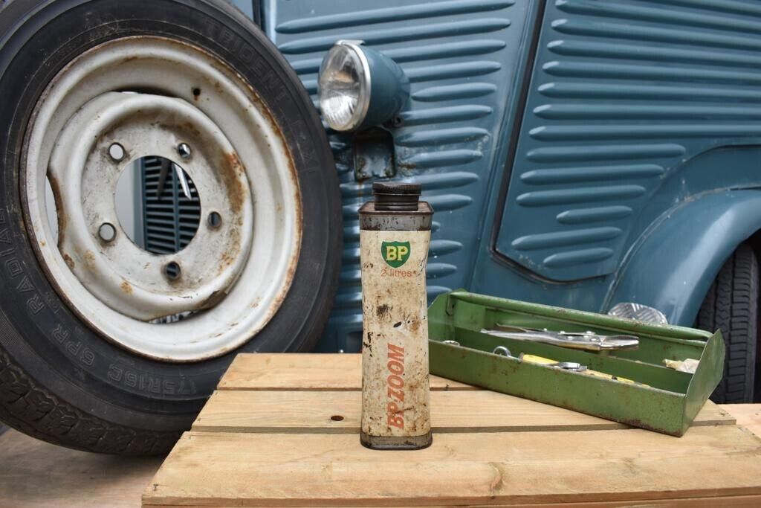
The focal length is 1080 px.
How long does the rusty metal oil can at (395, 319) measure from end to end?
A: 1.6 ft
B: 1.0 ft
=> B: 1.0 ft
How long does the wooden plank at (444, 413) measure from end to end?
A: 0.5 ft
B: 1.0 ft
C: 2.1 ft
=> C: 2.1 ft
Quick check: the white wheel rim at (218, 172) wider than 1.9 ft?
A: No
B: Yes
=> A: No
How wide do my fingers need to spread to hold the rusty metal oil can at (395, 319) in feet?
=> 0.2 ft.
Guess how far the rusty metal oil can at (395, 319) is from the lens.
A: 7.8 ft
B: 1.9 ft
C: 3.9 ft
D: 1.0 ft
=> C: 3.9 ft
Where along the depth axis is the oil can cap, counting from the camera?
A: 6.5 ft
B: 3.8 ft
C: 2.3 ft
D: 11.0 ft
=> B: 3.8 ft
